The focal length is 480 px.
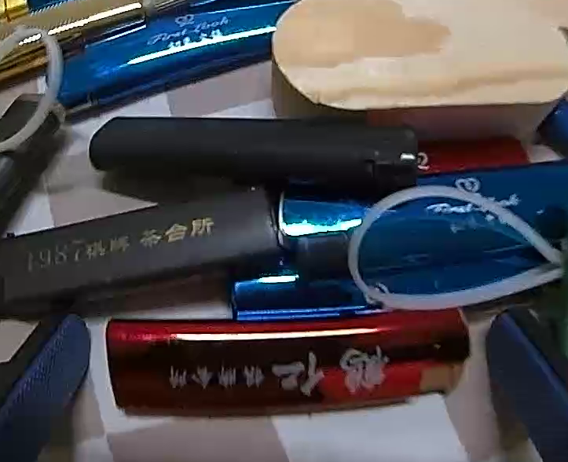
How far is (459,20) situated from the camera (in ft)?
0.380

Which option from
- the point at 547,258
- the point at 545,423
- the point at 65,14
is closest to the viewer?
the point at 545,423

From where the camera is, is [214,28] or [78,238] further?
[214,28]

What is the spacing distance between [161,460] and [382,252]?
0.226ft

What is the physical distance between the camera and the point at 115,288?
0.102m

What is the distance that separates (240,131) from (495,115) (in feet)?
0.212

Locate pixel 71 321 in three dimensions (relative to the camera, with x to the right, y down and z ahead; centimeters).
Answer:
(-4.7, 2.1, 10.1)

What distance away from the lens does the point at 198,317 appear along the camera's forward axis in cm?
11.2

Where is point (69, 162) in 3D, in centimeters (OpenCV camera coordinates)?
(-5.9, -1.8, 12.3)

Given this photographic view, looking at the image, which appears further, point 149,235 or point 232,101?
point 232,101

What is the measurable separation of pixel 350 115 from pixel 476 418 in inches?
3.15

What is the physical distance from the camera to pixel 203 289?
0.113m

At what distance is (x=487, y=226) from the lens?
4.07 inches

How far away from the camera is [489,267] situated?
0.106 meters

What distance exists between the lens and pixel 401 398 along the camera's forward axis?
108mm

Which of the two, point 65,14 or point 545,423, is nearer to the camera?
point 545,423

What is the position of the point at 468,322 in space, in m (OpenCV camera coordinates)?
(0.046, 0.024, 0.114)

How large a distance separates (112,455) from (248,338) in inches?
1.76

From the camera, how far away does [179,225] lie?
0.343ft

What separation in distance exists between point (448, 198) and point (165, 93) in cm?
8.3

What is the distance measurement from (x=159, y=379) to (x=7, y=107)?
3.73 inches

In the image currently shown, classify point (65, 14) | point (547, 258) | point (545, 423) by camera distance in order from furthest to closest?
1. point (65, 14)
2. point (547, 258)
3. point (545, 423)

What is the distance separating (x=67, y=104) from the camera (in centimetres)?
12.2
